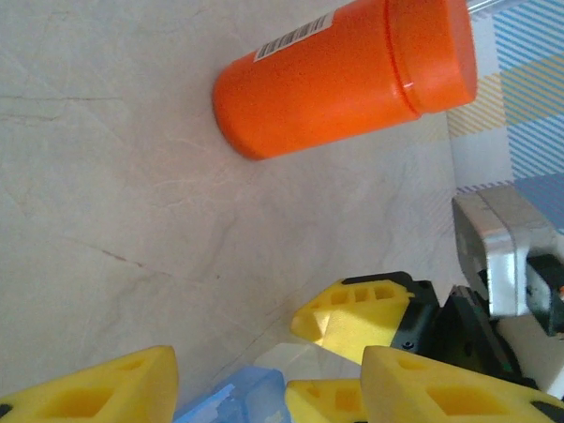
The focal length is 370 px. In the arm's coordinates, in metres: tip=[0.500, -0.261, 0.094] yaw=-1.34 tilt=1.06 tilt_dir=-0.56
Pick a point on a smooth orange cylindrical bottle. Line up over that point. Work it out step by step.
Smooth orange cylindrical bottle: pixel (347, 76)
Spot straight below the gripper: (121, 347)
Offset right in the picture ~ 0.040 m
Offset up in the picture ~ 0.100 m
Picture right, in the arm's axes = (cos(yaw), sin(yaw)) = (cos(-1.34), sin(-1.34)) = (0.229, -0.973)
Picture up, in the arm's axes = (-sin(yaw), cos(yaw)) = (0.973, 0.229)
Move = offset right * picture right + offset up * picture up = 0.040 * (0.229, -0.973) + 0.100 * (0.973, 0.229) = (0.106, -0.016) m
Target = tip + move = (0.500, -0.261) + (0.106, -0.016) = (0.606, -0.277) m
Length of the move = sqrt(0.106**2 + (-0.016)**2) = 0.107 m
Lined up before the move (within 0.02 m)? 0.107 >= 0.02, so no
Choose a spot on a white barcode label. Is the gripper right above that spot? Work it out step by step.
White barcode label: pixel (295, 38)
Spot straight below the gripper: (121, 347)
Offset right in the picture ~ 0.035 m
Offset up in the picture ~ 0.124 m
Picture right, in the arm's axes = (cos(yaw), sin(yaw)) = (cos(-1.34), sin(-1.34)) = (0.229, -0.973)
Picture up, in the arm's axes = (-sin(yaw), cos(yaw)) = (0.973, 0.229)
Move = offset right * picture right + offset up * picture up = 0.035 * (0.229, -0.973) + 0.124 * (0.973, 0.229) = (0.129, -0.006) m
Target = tip + move = (0.500, -0.261) + (0.129, -0.006) = (0.629, -0.267) m
Length of the move = sqrt(0.129**2 + (-0.006)**2) = 0.129 m
Lined up (within 0.02 m)? 0.129 >= 0.02, so no
